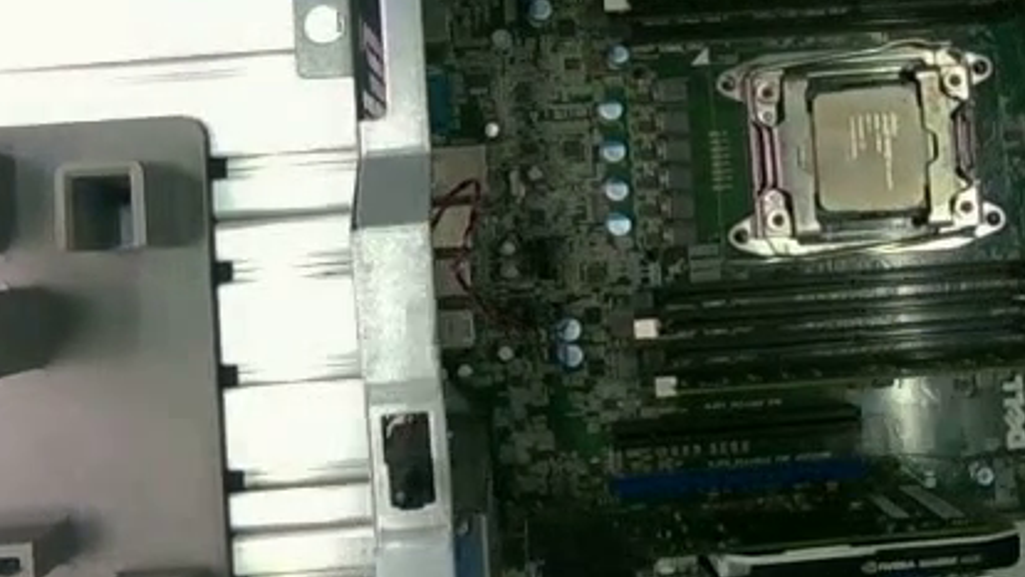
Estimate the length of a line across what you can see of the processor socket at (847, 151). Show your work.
Physical size ≈ 8.1 cm
Endpoints: (752, 159), (971, 141)
Apparent size = √((971 - 752)² + (159 - 141)²) = 220 px
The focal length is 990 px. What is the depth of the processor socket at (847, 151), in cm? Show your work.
Distance = focal length × physical size / apparent size = 990 × 8.1 / 220 = 36.5 cm
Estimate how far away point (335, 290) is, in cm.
37.3
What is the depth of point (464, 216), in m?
0.330
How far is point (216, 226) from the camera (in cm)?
37.4
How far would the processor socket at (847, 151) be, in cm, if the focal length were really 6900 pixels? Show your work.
Distance = focal length × physical size / apparent size = 6900 × 8.1 / 220 = 254.0 cm
